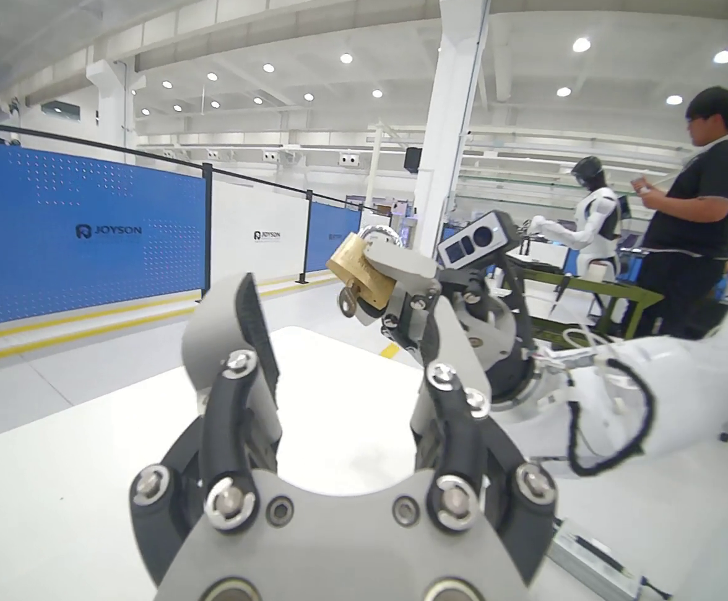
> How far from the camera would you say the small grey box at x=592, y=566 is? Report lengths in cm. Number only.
82
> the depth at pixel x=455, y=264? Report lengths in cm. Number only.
29
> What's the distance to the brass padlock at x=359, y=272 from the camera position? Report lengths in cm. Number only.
19
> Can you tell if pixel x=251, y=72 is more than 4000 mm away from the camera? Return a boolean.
True
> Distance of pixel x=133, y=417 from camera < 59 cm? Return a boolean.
True
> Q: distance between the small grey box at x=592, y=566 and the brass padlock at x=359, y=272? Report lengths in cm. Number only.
125
